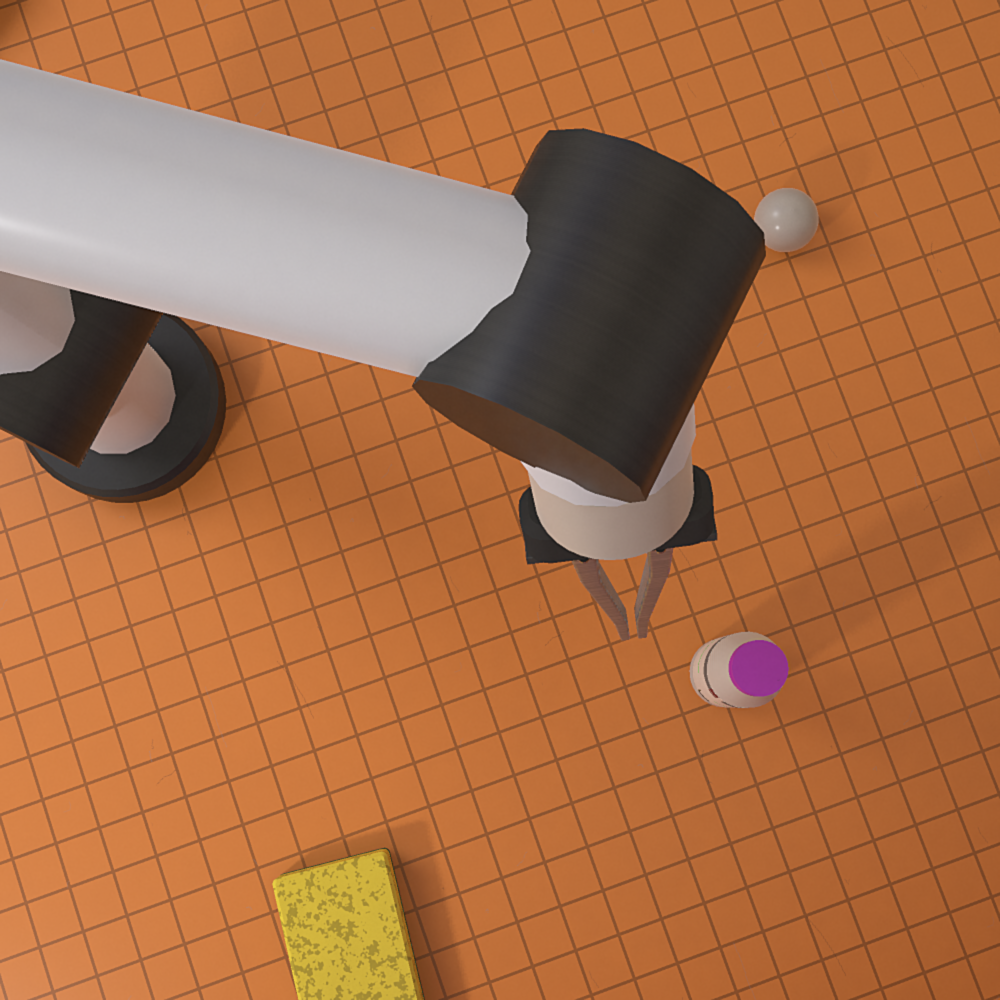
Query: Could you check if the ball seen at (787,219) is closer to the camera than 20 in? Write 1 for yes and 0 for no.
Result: 0
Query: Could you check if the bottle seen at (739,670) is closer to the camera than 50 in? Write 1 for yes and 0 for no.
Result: 1
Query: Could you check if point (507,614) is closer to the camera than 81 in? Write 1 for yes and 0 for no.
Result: 1
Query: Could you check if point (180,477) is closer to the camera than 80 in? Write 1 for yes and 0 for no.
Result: 1
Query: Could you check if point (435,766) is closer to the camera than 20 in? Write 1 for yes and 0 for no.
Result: 0
